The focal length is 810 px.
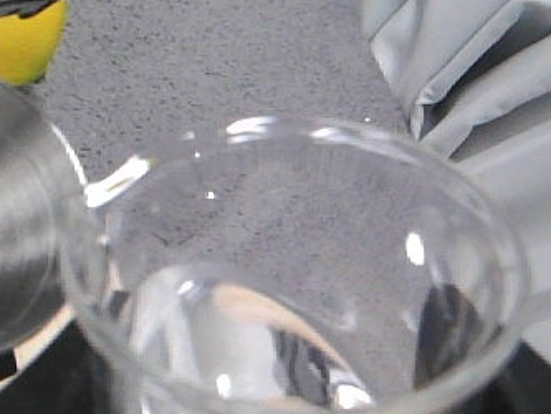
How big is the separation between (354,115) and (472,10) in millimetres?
106

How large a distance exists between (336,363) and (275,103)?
393mm

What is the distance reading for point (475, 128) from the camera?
0.566 meters

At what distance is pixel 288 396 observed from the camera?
0.360 ft

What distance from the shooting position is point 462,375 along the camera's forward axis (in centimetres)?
9.8

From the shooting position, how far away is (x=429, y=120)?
590 mm

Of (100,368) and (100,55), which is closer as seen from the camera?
(100,368)

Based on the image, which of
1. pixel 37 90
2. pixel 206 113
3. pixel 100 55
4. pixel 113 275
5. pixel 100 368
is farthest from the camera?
pixel 206 113

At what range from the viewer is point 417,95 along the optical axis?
58.4 centimetres

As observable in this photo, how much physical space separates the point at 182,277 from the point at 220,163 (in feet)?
0.052

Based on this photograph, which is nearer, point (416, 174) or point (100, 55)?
point (416, 174)

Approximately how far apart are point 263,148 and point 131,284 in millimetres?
25

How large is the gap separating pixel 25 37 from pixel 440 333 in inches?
8.98

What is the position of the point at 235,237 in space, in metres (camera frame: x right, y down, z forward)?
(-0.005, 0.004, 0.110)

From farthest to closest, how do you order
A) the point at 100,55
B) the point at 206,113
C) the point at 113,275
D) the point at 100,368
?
the point at 206,113 → the point at 100,55 → the point at 113,275 → the point at 100,368

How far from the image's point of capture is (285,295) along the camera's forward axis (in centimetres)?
11.2

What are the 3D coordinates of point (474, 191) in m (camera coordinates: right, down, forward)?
(0.027, -0.002, 0.108)

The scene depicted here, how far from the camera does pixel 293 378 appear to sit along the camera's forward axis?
0.362 feet

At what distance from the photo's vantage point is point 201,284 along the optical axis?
10.9 centimetres

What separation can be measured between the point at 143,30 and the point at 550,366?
37.5cm

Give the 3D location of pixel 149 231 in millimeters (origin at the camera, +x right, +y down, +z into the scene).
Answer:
(-16, 3, 105)

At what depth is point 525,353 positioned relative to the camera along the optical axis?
9.6 cm
